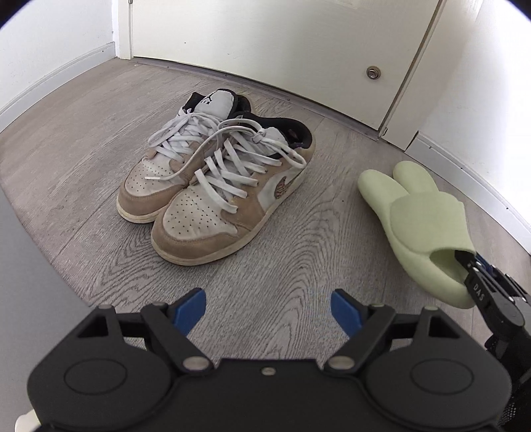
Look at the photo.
Not the length, the width: how wide is the tan laced sneaker seen at (212, 218)?
Options: 240 mm | 154 mm | 99 mm | 373 mm
Answer: 99 mm
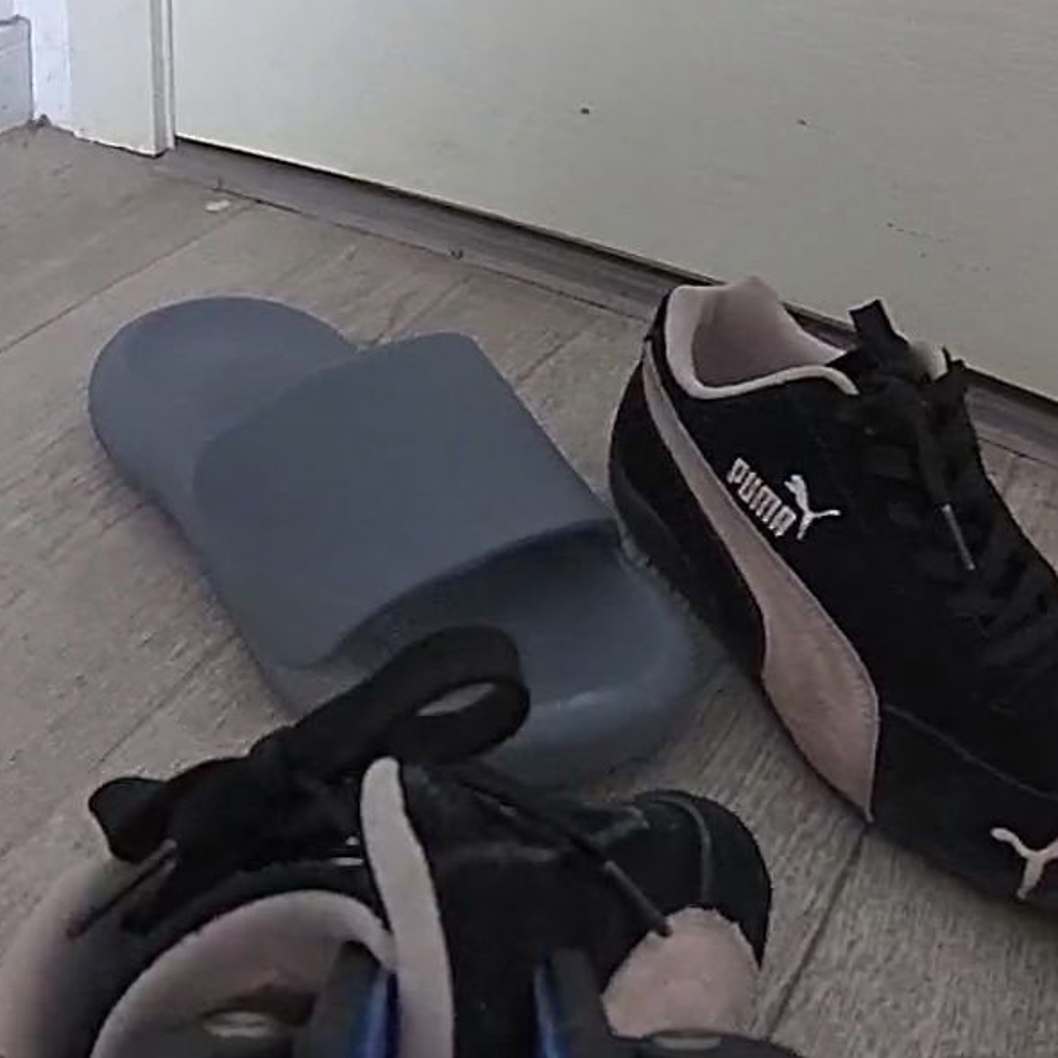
Not the length, the width: how wide is the black Puma sneaker seen at (808, 493)?
Options: 47 mm | 93 mm
Answer: 93 mm
